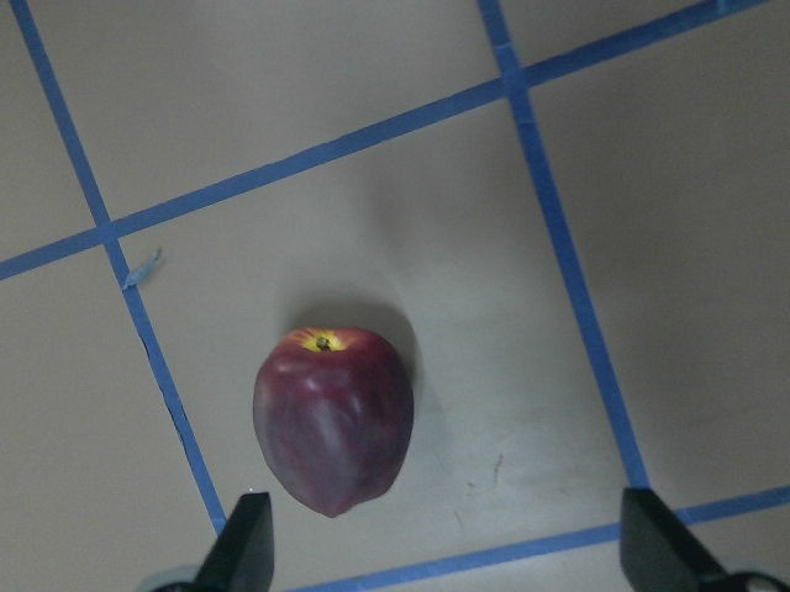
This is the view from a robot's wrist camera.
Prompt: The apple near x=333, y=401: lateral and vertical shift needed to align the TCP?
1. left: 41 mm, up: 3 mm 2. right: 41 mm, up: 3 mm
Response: 1.

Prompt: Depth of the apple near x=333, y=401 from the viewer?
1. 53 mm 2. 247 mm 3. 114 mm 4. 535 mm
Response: 2.

